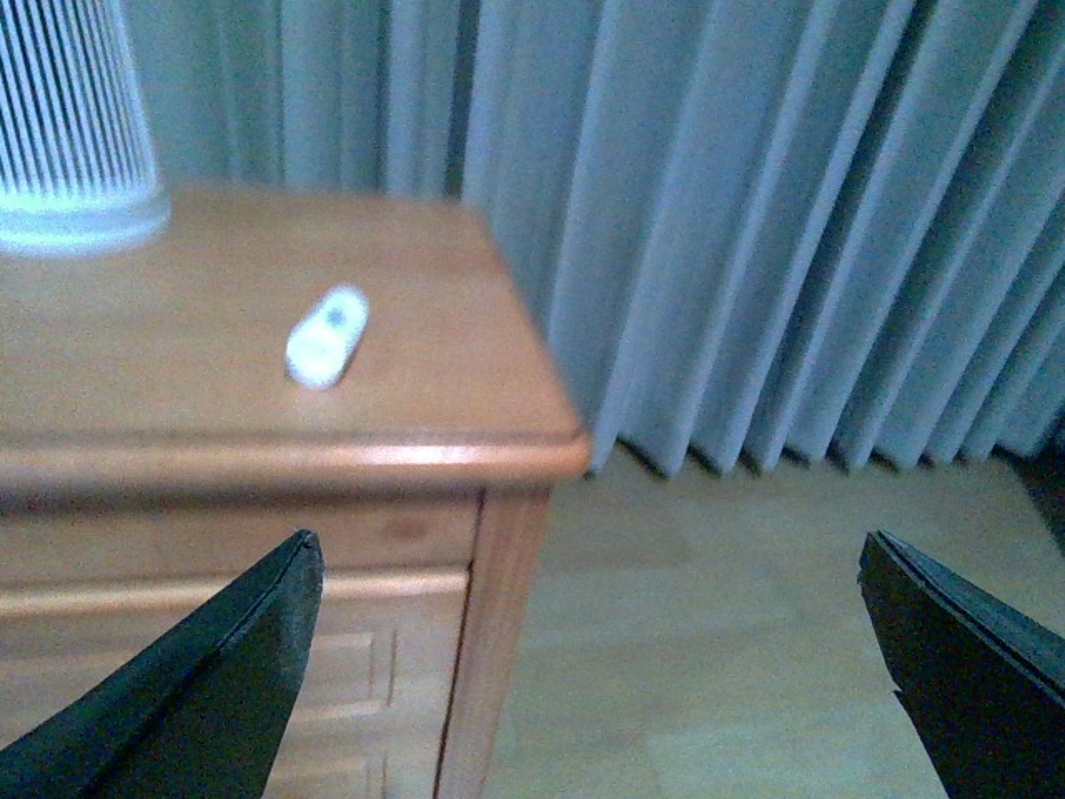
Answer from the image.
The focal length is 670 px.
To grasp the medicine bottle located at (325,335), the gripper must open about 3.0 cm.
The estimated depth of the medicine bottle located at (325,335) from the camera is 33.2 cm.
